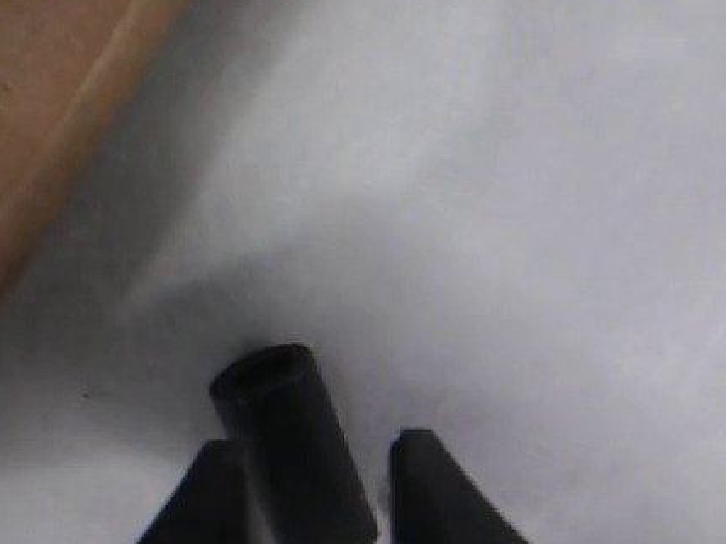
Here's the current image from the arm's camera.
Which of the smooth black tubular sleeve at x=289, y=446 and pixel x=582, y=448 is at the greater distance from the camera? Pixel x=582, y=448 is further away.
What's the z-distance of pixel x=114, y=180 from the camera? I'd estimate 10.1 cm.
20 cm — is pixel x=618, y=451 closer than that to the camera? (Y/N) Y
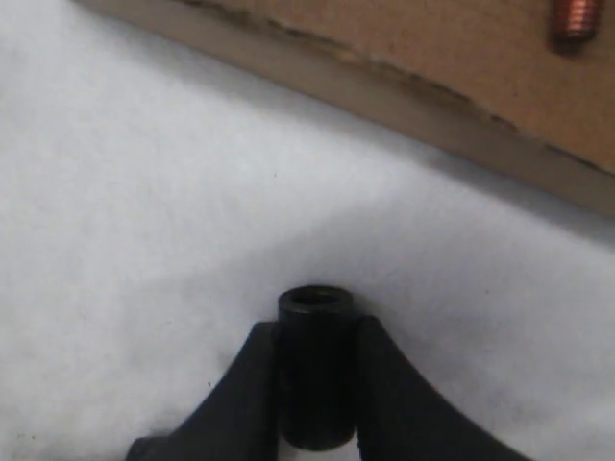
What's the z-distance of the black sleeve at x=316, y=379 from the camera? I'd estimate 10.1 cm.
21 cm — is pixel x=94, y=154 closer than that to the camera? (Y/N) Y
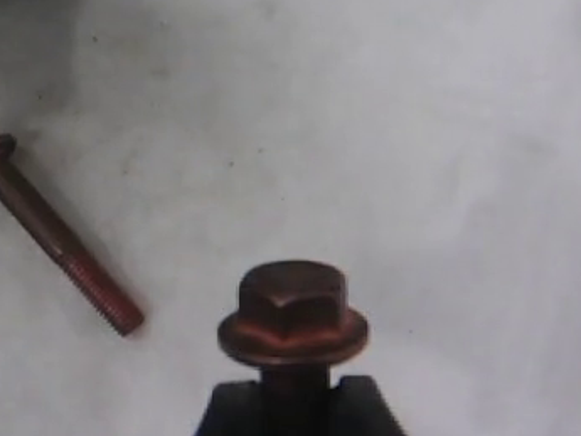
What's the z-distance of pixel x=115, y=42 from the camera? I'd estimate 23.7 cm.
10 cm — is pixel x=143, y=364 closer than that to the camera? (Y/N) N
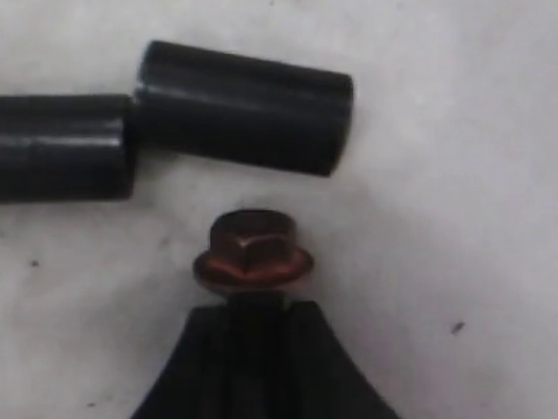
What's the z-distance of the copper bolt at x=254, y=256 from the camera? I'd estimate 9.6 cm.
20 cm — is pixel x=324, y=208 closer than that to the camera? (Y/N) Y
